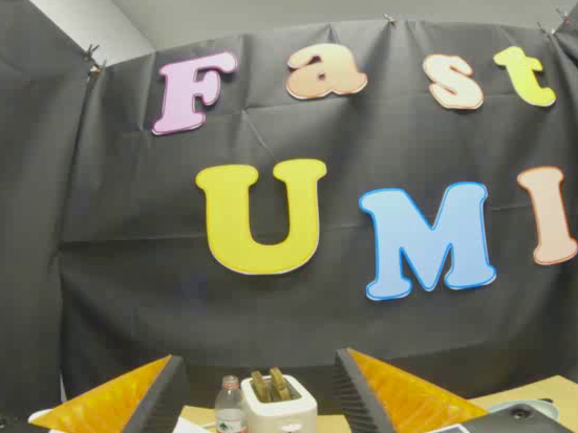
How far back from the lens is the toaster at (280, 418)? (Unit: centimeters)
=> Roughly 52.2cm from the viewpoint.
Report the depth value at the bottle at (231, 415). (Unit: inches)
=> About 22.5in from the camera.
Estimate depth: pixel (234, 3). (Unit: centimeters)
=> 220.6cm, roughly.
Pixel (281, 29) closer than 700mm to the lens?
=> Nope
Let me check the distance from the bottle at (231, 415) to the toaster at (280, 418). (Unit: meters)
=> 0.121m
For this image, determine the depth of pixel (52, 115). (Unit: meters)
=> Roughly 0.949m from the viewpoint.
